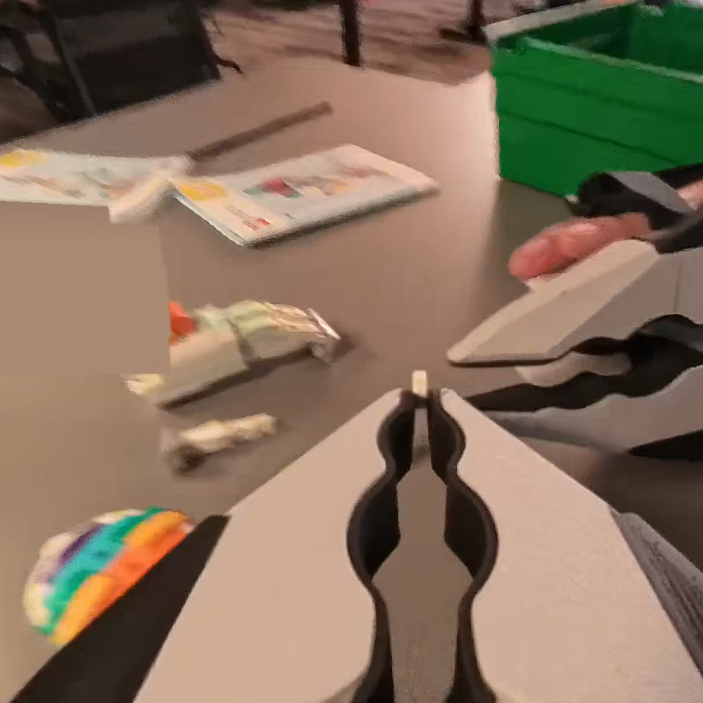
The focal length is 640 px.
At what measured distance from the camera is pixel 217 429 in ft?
1.00

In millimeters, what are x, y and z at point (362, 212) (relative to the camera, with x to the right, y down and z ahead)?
(14, -102, 519)

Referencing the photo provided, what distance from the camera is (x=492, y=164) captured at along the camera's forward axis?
0.58 m

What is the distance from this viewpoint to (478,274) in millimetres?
429

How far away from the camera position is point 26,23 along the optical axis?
6.970 ft

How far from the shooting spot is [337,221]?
19.89 inches

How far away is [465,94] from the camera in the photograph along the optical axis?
2.477ft

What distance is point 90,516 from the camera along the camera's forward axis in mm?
281

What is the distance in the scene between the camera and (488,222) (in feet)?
1.61

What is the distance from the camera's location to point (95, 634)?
0.08m
